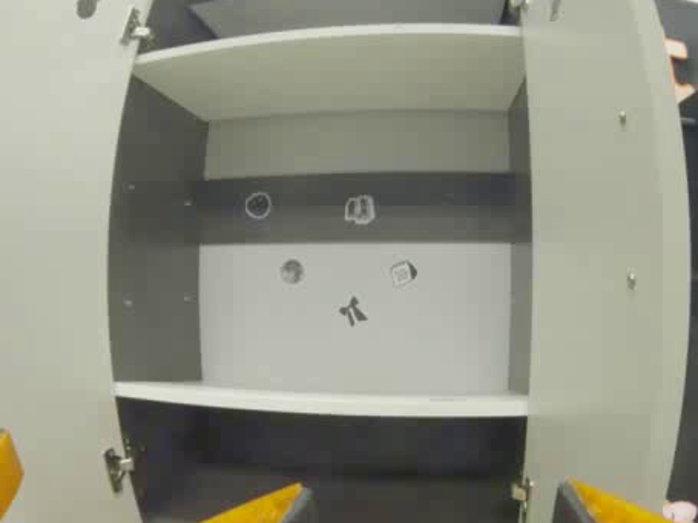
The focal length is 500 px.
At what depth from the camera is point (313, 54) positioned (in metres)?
0.55

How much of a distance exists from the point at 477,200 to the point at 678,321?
0.54 m

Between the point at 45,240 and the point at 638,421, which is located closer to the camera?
the point at 638,421

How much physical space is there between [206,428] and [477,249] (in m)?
0.54

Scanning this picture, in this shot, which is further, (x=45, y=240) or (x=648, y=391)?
(x=45, y=240)

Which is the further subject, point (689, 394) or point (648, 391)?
point (689, 394)

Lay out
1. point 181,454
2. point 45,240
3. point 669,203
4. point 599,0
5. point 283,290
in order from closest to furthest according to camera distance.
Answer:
point 669,203 → point 599,0 → point 45,240 → point 181,454 → point 283,290

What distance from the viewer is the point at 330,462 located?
0.70 m

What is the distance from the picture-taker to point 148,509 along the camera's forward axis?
516mm

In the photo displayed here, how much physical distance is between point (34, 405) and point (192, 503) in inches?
11.58

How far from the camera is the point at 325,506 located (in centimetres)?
56.0

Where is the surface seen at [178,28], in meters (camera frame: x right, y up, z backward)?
(-0.264, 0.393, -0.623)

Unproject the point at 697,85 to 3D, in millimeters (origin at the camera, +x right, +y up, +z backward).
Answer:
(799, 509, -883)

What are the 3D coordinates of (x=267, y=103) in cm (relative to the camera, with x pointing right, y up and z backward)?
(-13.1, 27.6, -71.7)

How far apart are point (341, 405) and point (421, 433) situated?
28.2 cm

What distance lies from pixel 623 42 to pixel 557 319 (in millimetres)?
239

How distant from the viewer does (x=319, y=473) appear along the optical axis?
67.4 cm

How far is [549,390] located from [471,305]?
34.0 centimetres

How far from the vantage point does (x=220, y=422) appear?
28.87 inches

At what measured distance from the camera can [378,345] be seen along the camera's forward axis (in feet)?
2.37

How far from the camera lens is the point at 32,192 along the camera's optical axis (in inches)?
15.45

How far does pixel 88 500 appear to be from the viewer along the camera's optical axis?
0.41 metres

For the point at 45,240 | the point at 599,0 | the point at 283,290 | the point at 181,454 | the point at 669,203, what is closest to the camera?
the point at 669,203
